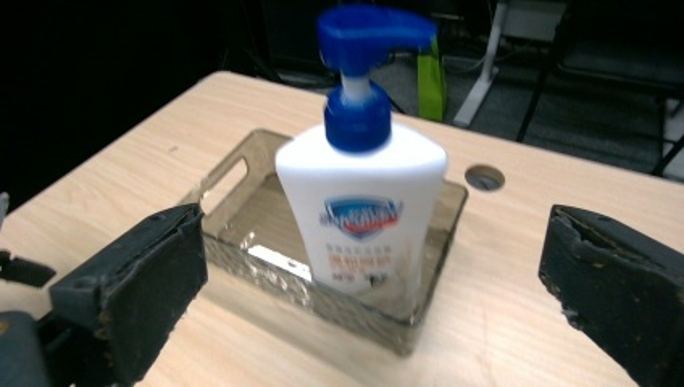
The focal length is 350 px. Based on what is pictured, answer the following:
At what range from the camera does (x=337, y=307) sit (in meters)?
0.299

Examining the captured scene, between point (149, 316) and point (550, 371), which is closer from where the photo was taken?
point (149, 316)

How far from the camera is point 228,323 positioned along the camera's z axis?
35.0 cm

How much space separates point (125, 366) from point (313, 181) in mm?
143

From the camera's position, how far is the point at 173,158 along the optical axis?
537 millimetres

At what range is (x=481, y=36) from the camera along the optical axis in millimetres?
1955

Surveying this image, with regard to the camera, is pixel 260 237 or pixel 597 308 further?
pixel 260 237

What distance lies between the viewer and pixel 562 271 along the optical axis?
0.269ft

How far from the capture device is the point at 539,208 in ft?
1.355

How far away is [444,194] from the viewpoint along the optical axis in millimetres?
358

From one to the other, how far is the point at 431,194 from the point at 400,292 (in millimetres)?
105

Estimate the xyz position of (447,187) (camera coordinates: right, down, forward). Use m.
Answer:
(0.105, -0.005, 0.348)

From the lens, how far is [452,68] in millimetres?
1892

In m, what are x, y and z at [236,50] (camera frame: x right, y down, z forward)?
(-0.463, -0.628, 1.541)

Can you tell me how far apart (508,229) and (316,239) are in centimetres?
26.1

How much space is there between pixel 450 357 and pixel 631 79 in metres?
1.064

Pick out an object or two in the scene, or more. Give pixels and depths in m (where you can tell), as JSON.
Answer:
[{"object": "tray", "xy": [221, 183]}, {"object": "bottle", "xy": [363, 200], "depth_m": 0.202}]

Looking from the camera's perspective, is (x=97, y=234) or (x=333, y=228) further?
(x=97, y=234)
